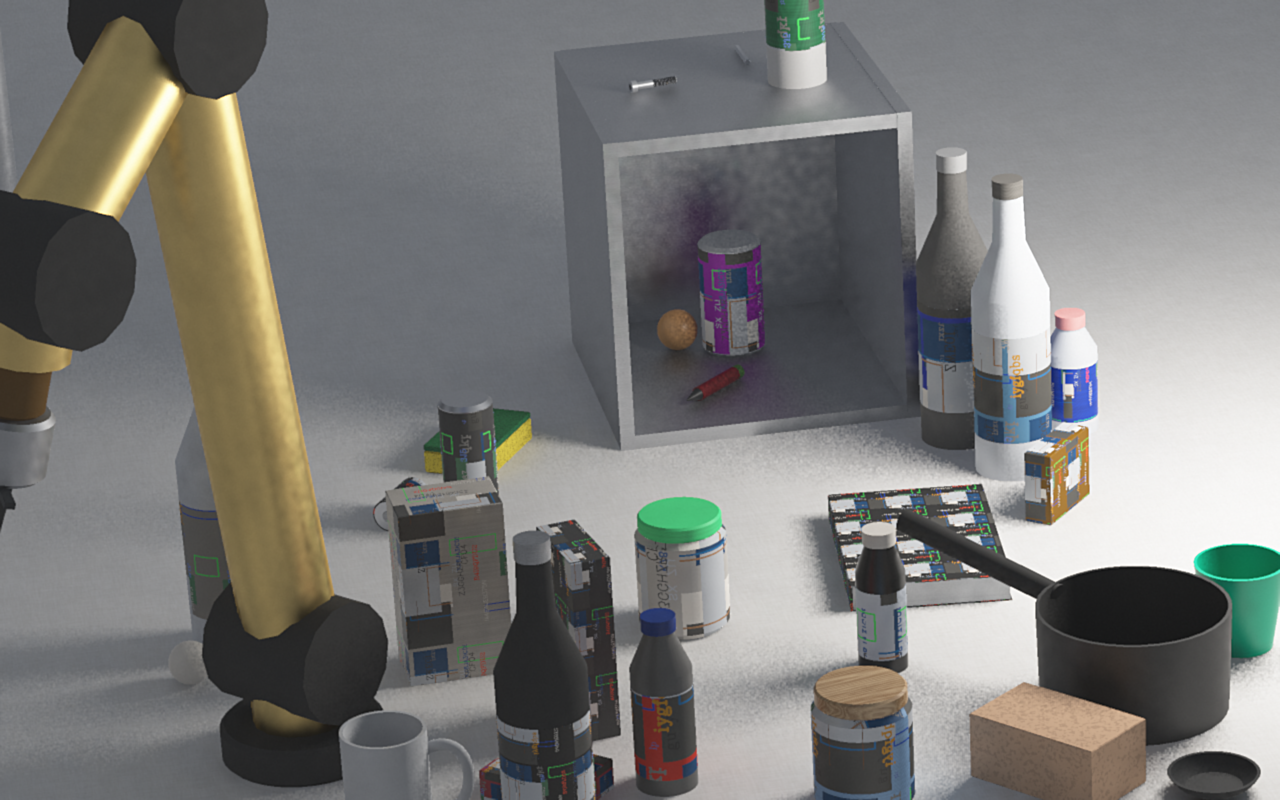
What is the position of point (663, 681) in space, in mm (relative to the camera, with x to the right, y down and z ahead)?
(20, 236, 3714)

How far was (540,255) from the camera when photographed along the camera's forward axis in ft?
16.498

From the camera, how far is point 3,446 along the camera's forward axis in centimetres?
343.7

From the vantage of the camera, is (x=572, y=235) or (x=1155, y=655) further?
(x=572, y=235)

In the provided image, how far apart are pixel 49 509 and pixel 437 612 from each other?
0.612m

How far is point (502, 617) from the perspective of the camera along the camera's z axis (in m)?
3.980

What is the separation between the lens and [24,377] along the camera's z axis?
3.429 meters

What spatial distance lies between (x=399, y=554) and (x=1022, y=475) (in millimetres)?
716

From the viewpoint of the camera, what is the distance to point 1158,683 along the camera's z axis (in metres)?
3.772

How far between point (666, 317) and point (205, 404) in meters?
1.061

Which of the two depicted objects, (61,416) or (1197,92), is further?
(1197,92)

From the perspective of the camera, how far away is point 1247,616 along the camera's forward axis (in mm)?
3924

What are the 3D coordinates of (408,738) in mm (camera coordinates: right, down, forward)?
(-193, 283, 3701)

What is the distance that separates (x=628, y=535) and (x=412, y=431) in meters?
0.370

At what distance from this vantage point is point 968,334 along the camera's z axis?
438.4 cm

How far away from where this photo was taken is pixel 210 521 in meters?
4.005

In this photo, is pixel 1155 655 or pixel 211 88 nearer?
pixel 211 88
